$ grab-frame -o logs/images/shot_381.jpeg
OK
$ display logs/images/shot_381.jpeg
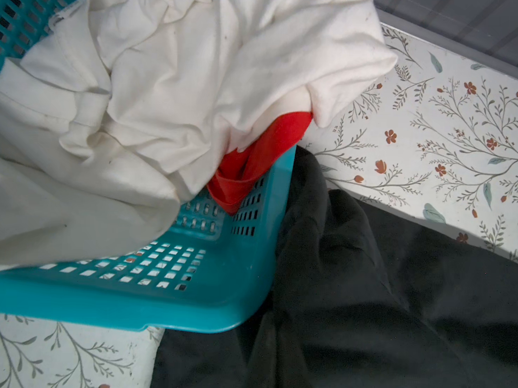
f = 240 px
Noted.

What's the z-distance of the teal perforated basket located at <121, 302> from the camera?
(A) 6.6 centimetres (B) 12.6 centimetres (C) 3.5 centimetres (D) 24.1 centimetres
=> B
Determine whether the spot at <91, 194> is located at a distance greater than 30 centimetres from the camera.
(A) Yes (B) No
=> B
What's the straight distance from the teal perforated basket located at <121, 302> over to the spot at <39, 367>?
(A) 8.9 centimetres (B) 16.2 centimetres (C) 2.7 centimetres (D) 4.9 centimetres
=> B
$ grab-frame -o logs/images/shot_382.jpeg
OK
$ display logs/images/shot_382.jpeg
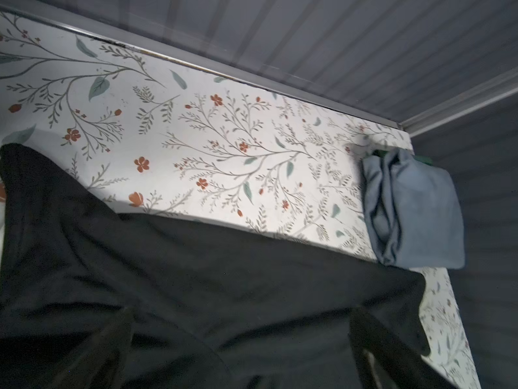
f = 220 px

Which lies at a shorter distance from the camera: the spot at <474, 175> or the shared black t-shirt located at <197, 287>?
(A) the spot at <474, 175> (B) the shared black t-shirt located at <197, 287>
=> B
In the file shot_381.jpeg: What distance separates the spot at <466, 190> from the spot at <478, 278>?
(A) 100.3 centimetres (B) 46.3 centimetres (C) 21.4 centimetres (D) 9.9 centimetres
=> D
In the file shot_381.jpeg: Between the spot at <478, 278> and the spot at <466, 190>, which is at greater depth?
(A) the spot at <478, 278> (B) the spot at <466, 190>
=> B
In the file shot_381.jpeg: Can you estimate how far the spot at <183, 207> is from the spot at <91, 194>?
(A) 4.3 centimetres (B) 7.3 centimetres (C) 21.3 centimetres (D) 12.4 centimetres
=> B
